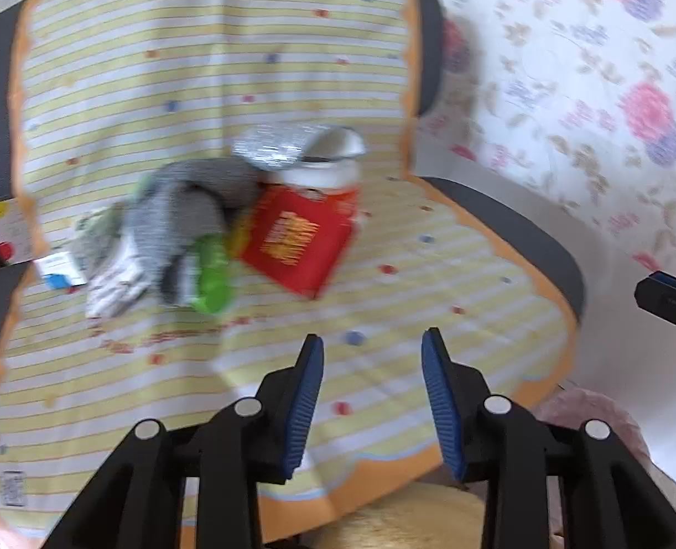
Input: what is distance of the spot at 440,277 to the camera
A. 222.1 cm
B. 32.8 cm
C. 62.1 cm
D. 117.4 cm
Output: B.
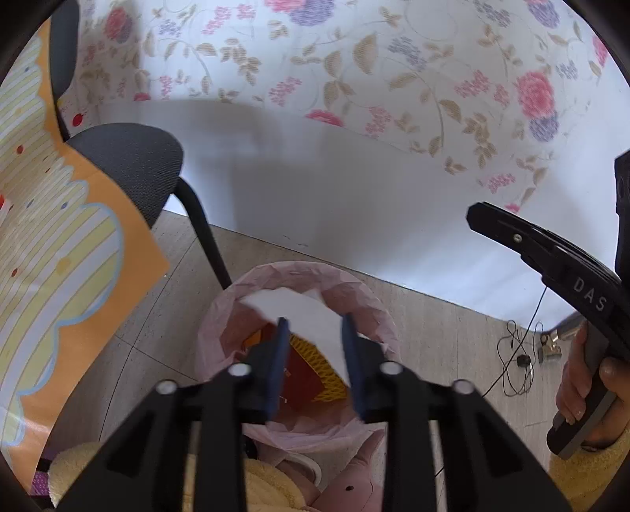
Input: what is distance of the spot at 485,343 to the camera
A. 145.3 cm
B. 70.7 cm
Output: B.
